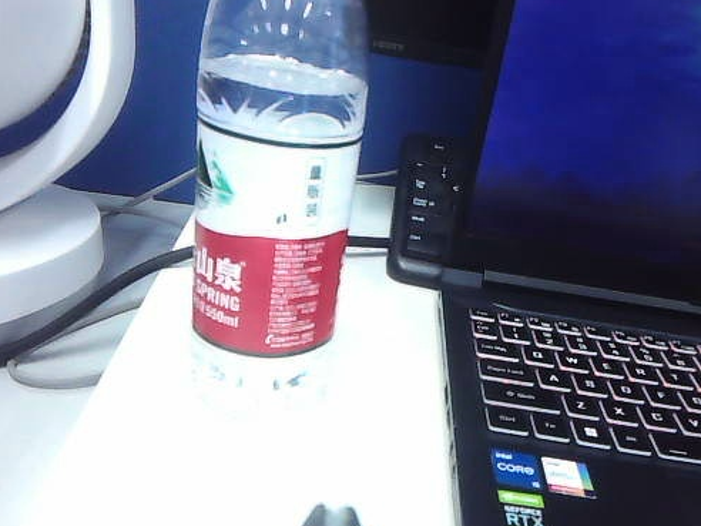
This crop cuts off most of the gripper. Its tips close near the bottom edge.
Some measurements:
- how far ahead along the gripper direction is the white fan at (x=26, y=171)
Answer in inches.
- 12.3 inches
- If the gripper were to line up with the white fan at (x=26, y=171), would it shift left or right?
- Left
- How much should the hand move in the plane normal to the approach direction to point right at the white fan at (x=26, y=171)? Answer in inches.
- Left 8.9 inches and down 2.9 inches
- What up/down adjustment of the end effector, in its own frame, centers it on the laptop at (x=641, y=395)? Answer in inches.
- Down 5.3 inches
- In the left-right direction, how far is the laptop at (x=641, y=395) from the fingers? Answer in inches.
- Right 5.0 inches
